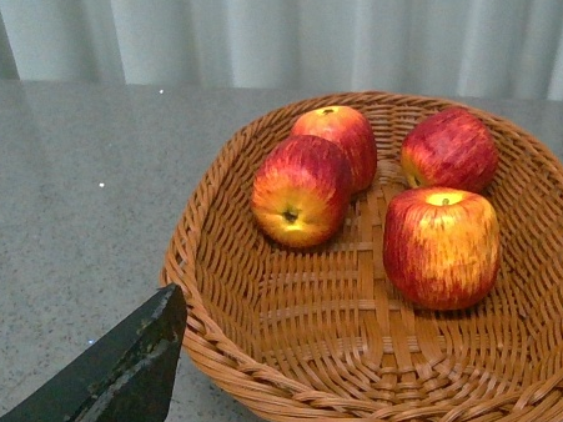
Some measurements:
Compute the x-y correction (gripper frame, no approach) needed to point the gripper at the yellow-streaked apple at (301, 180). 3.3 cm left and 8.2 cm down
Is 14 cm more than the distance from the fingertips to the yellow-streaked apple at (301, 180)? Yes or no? no
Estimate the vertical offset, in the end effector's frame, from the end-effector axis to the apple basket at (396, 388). 14.1 cm down
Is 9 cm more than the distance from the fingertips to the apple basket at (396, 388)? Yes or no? no
